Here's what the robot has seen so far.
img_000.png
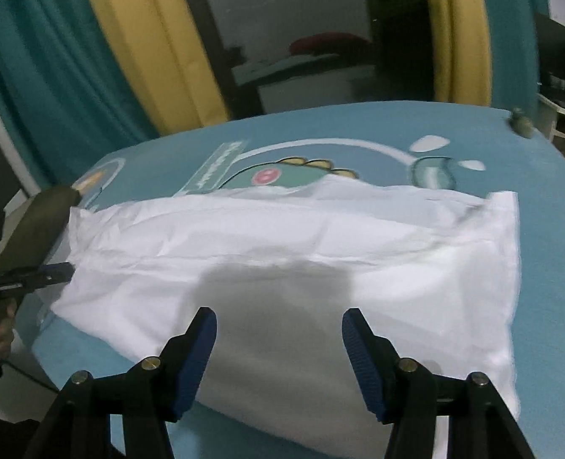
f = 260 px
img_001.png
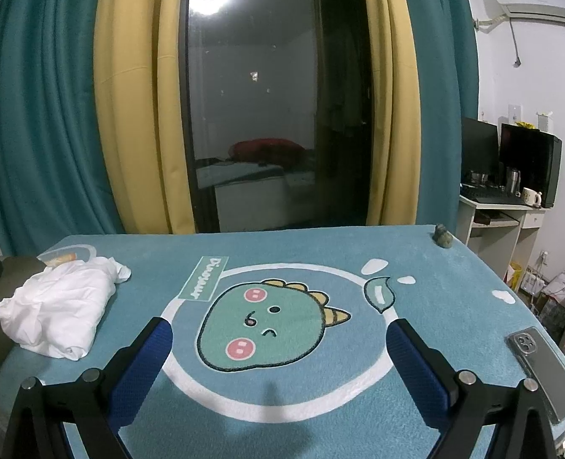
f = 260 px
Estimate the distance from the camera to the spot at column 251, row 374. The camera is 9.6 inches from the spot at column 251, row 374.
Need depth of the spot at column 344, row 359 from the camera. I'd estimate 10.0 inches.
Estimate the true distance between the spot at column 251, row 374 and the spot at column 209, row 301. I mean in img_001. Roughly 5.8 inches in a straight line.
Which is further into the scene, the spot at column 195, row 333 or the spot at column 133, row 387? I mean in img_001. The spot at column 195, row 333 is more distant.
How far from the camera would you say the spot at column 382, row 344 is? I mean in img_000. Close to 3.2 inches.
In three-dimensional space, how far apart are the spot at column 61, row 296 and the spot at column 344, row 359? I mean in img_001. It comes to 17.5 inches.
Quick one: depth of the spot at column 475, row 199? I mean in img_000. The spot at column 475, row 199 sits about 7.7 inches away.
